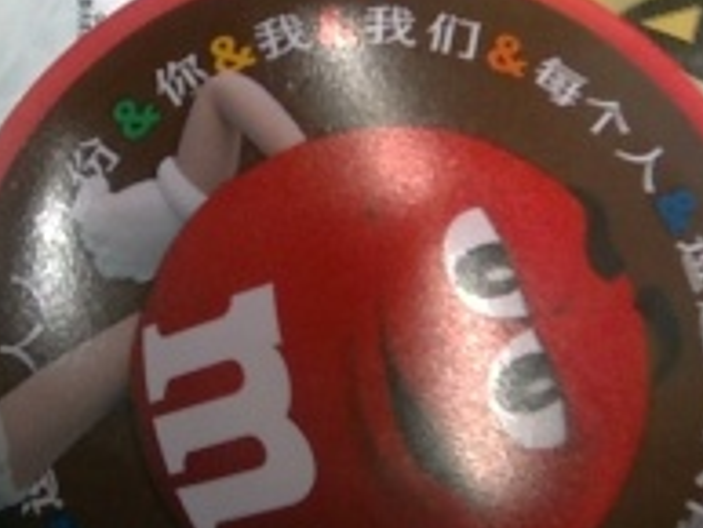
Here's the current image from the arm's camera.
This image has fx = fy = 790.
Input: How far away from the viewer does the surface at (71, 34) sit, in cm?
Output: Somewhere near 17.8cm.
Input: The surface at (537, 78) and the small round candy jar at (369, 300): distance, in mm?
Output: They're about 19mm apart.
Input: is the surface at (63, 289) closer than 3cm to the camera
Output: No.
